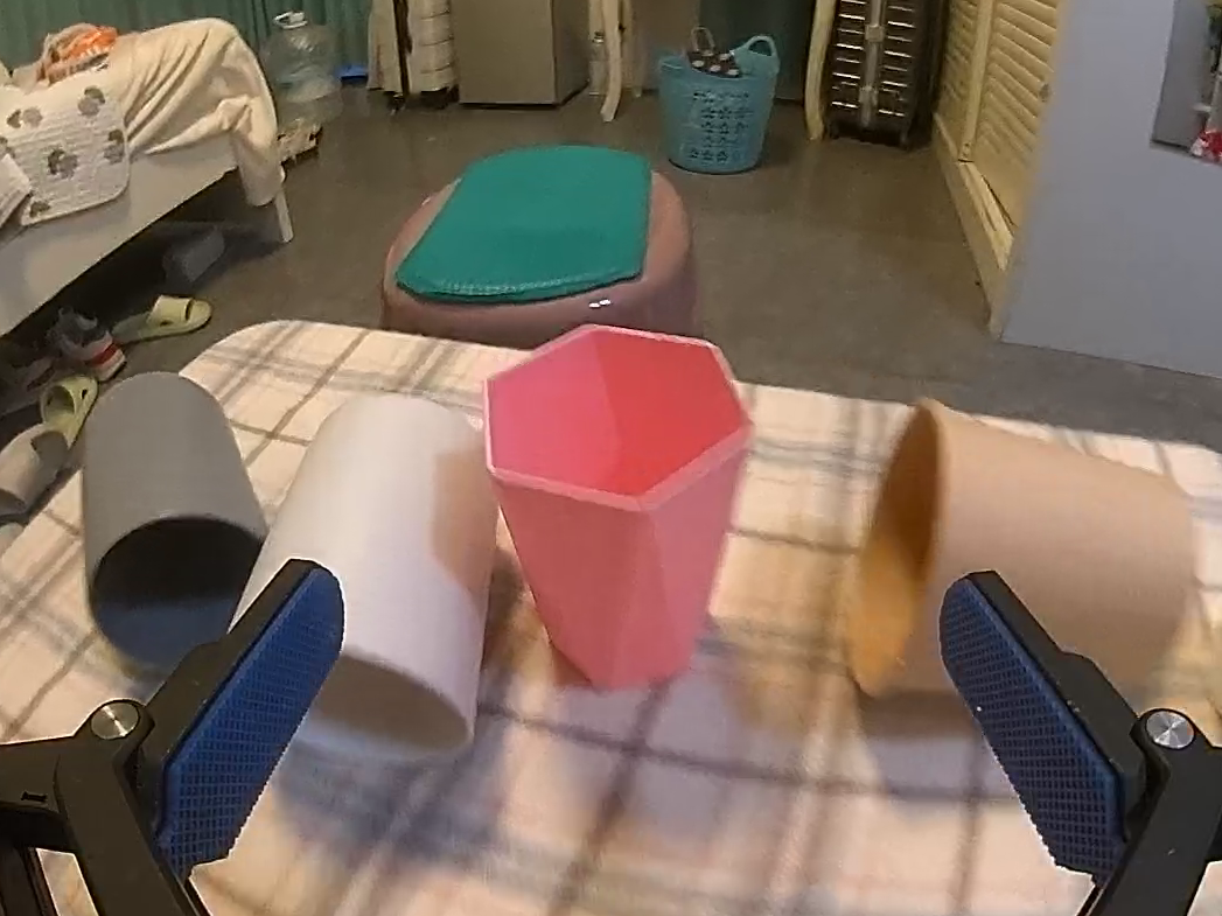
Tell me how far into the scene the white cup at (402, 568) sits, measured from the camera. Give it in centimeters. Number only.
17.0
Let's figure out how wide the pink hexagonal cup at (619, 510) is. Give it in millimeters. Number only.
59
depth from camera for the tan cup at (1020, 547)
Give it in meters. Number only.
0.156
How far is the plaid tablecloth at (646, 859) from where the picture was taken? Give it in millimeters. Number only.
161
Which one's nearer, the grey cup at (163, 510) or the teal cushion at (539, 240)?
grey cup
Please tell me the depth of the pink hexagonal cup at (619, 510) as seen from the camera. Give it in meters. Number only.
0.148
